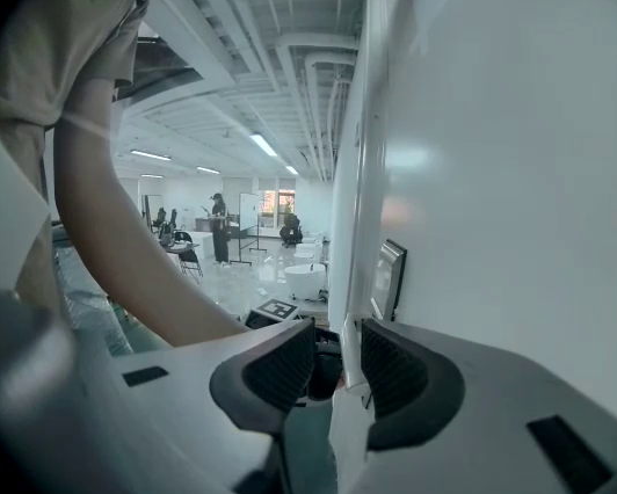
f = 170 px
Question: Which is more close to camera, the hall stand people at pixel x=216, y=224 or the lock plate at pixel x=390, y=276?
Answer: The lock plate is nearer the lens.

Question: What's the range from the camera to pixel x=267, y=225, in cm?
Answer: Close to 457.2 centimeters.

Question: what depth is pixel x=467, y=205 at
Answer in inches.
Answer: 3.5 inches or so.

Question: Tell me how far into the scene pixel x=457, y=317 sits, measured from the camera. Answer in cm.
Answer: Close to 9.5 centimeters.

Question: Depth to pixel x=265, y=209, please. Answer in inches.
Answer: 174.1 inches from the camera.

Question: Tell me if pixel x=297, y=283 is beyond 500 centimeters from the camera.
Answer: no

